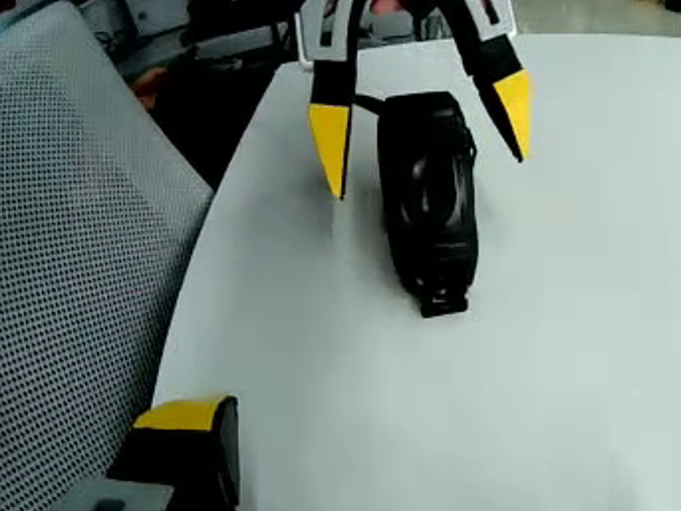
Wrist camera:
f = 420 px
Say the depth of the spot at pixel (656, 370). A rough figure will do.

15 cm

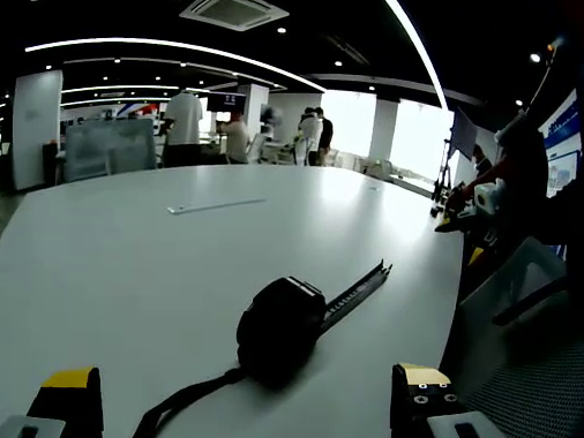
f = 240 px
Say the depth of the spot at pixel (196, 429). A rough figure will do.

13 cm

